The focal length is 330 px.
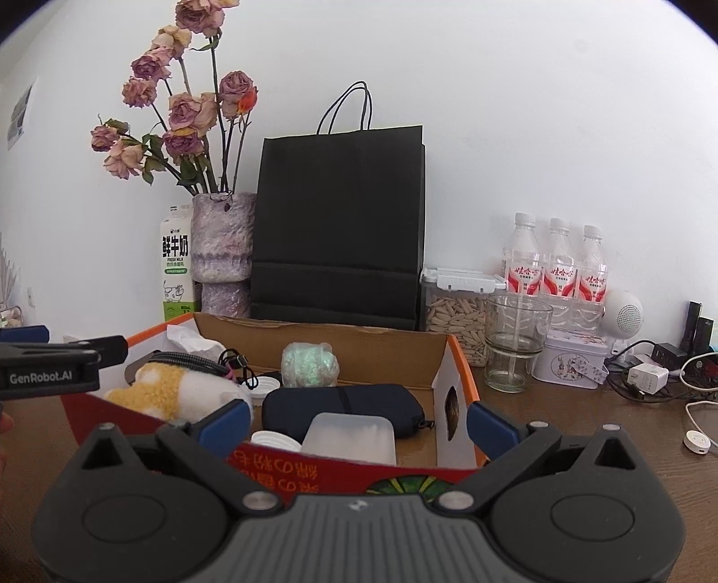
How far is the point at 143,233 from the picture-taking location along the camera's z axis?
2.223 ft

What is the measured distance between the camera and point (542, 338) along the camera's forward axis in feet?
1.166

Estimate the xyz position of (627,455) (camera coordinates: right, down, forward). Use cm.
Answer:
(7.0, 3.5, 6.2)

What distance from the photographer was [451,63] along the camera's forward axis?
437 mm

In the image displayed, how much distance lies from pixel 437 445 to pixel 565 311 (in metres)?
0.336

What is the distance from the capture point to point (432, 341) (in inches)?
14.32

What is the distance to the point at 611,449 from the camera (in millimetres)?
69

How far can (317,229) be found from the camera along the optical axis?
0.461 m

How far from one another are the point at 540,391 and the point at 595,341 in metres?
0.114

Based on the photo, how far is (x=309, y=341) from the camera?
385 mm

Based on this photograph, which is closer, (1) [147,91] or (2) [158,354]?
(2) [158,354]

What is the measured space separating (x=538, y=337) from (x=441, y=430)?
177mm

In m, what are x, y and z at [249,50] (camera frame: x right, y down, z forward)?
(-0.236, -0.584, 0.504)

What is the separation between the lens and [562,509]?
1.86 inches

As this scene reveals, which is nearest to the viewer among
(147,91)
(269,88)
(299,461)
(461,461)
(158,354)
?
(299,461)

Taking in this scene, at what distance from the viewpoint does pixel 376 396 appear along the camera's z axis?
30.1 cm

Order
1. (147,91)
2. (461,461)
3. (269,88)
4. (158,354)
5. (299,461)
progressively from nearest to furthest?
1. (299,461)
2. (461,461)
3. (158,354)
4. (147,91)
5. (269,88)

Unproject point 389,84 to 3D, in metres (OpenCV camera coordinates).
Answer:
(0.052, -0.421, 0.475)

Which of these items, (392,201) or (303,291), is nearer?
(392,201)

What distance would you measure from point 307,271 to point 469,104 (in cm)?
39.4

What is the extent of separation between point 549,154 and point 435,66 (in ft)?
0.821

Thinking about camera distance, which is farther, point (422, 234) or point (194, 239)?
point (194, 239)

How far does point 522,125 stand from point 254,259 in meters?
0.498
